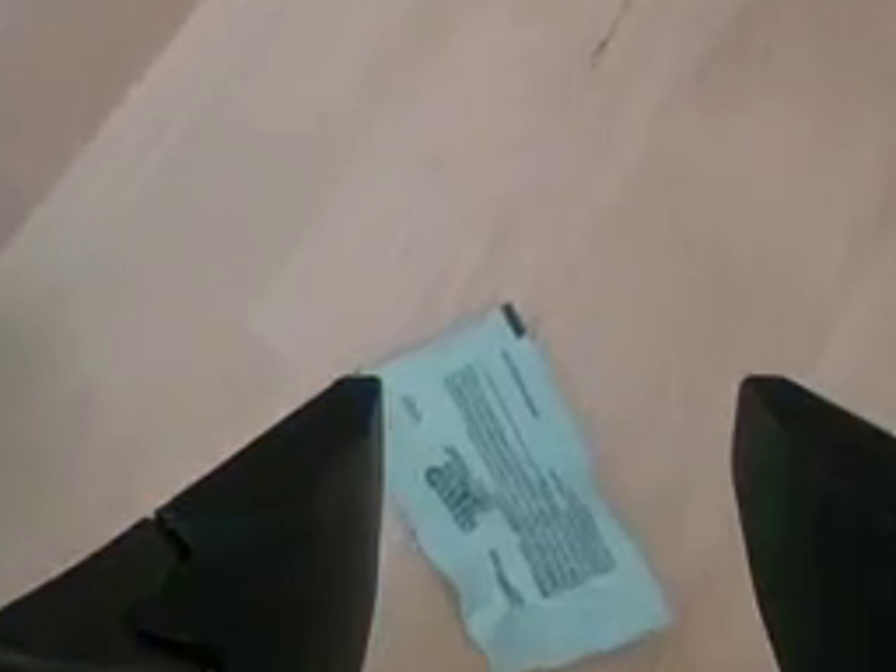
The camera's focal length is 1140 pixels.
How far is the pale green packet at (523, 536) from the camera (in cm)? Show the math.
Actual span ≈ 6.1 cm
Edge pixels: (427, 343), (583, 656)
Span in pixels = √((583 − 427)² + (656 − 343)²) = 350 px
Depth = focal length × actual span / span in pixels = 1140 × 6.1 / 350 = 19.9 cm
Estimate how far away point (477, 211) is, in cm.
22.2
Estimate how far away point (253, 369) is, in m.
0.212
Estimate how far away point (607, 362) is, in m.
0.213
